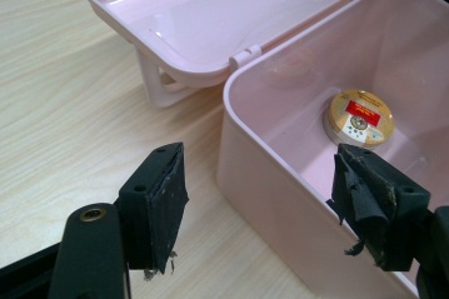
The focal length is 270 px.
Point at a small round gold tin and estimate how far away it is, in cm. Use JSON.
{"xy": [358, 121], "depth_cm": 28.1}
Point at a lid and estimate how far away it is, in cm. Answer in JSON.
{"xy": [188, 33], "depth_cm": 21.4}
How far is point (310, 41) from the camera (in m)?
0.197
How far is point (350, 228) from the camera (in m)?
0.098
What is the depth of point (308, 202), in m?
0.133
